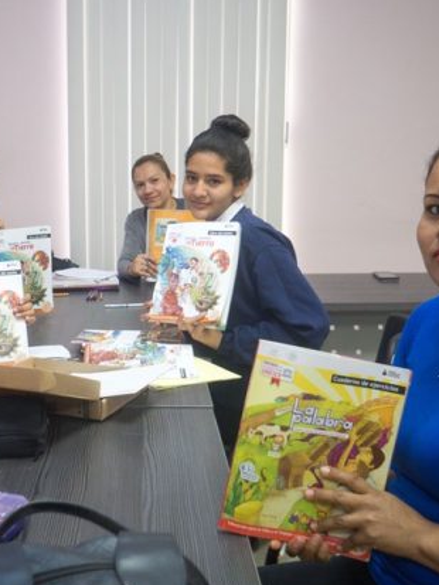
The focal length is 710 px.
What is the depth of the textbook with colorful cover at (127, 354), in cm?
208.6
